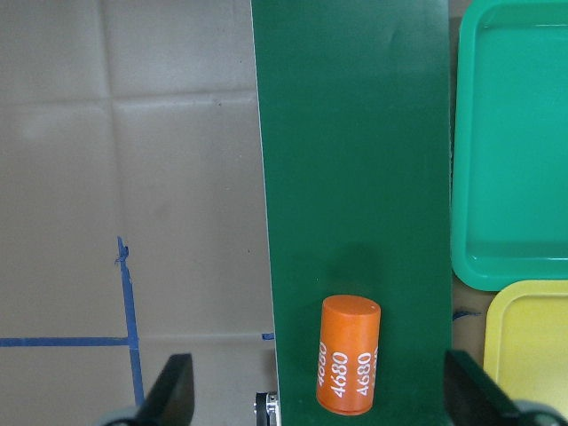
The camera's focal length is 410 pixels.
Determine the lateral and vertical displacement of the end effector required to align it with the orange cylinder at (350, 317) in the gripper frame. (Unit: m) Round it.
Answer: right by 0.04 m; down by 0.03 m
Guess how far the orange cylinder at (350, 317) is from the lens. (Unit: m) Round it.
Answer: 0.31 m
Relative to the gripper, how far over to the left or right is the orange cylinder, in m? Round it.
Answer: right by 0.04 m
